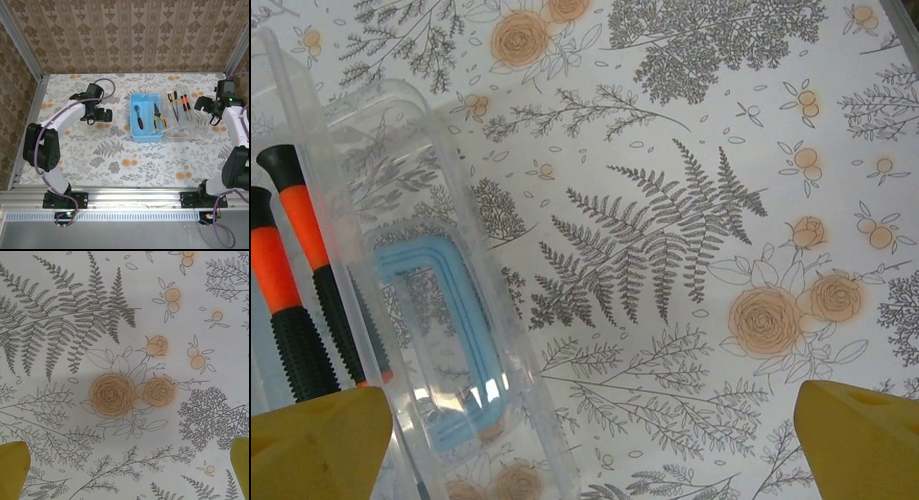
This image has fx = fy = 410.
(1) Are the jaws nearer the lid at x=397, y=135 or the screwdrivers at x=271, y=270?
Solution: The screwdrivers.
